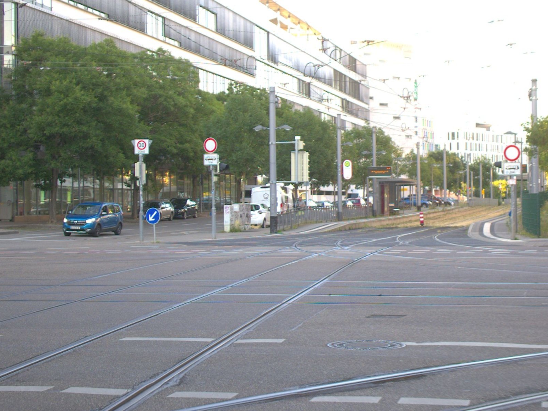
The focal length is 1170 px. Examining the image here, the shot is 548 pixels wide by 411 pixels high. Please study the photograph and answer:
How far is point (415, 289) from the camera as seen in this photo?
20952mm

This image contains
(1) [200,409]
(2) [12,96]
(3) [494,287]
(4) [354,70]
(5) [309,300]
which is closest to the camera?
(1) [200,409]

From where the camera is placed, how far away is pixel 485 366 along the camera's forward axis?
1110 cm

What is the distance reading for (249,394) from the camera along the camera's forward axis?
9.46 m

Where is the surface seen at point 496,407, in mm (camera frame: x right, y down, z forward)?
(1701, 1533, 8985)

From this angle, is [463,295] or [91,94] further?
[91,94]

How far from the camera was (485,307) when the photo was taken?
1754 centimetres

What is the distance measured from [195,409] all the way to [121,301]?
9.82 meters

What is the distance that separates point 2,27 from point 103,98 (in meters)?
10.2

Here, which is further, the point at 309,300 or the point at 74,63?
the point at 74,63

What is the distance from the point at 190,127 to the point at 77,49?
51.4ft

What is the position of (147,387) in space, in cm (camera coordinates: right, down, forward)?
(-106, 152, 988)

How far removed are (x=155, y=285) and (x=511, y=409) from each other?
1414cm

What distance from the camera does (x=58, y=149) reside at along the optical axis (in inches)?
2551

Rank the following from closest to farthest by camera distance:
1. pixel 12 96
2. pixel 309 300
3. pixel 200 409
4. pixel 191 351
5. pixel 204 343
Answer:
pixel 200 409 → pixel 191 351 → pixel 204 343 → pixel 309 300 → pixel 12 96

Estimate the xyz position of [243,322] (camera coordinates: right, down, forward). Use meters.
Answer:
(-0.40, 1.51, 15.19)

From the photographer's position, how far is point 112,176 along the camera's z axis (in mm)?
70681

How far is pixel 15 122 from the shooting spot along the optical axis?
210 feet

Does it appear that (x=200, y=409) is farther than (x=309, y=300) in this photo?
No

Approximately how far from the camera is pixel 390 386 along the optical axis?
32.4ft

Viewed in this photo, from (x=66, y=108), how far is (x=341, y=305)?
45965 millimetres

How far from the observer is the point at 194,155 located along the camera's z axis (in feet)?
254

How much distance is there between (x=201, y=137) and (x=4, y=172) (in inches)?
760
